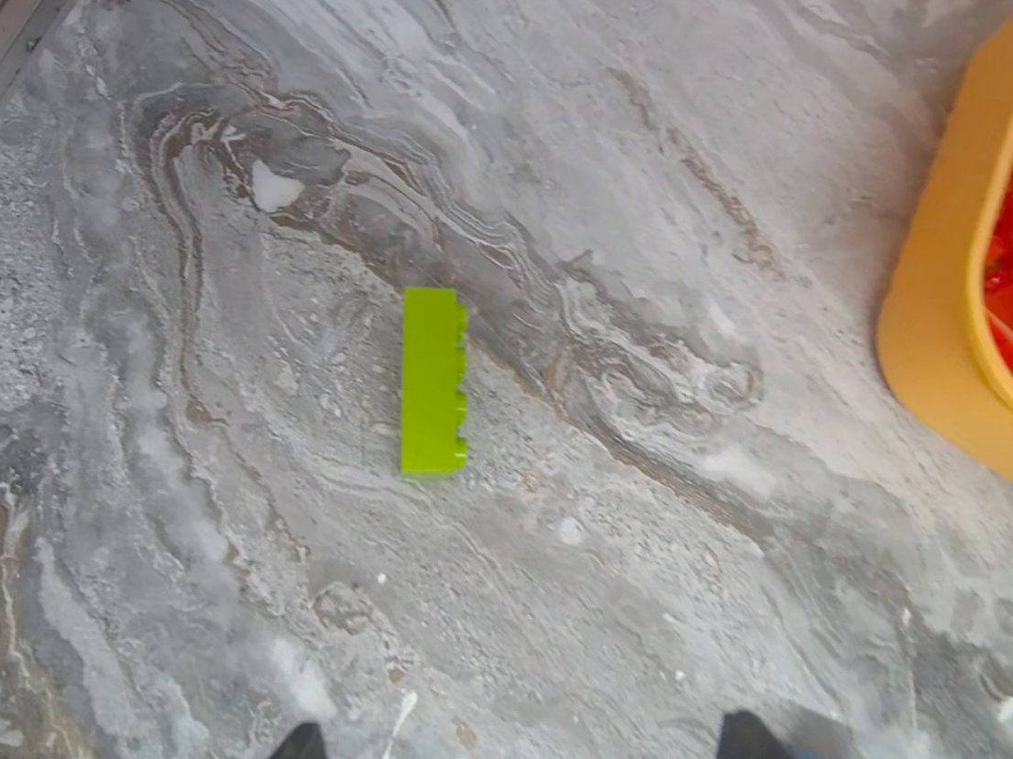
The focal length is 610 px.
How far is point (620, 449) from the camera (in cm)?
26.0
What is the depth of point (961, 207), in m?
0.253
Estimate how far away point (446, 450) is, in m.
0.214
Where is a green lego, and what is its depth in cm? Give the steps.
Pixel: (434, 322)
Endpoints: (433, 475), (435, 289)
Apparent size = sqrt((435 - 433)**2 + (475 - 289)**2) = 186 px
Physical size ~ 6.3 cm
Distance from the camera = focal length * physical size / apparent size = 610 * 6.3 / 186 = 20.7 cm
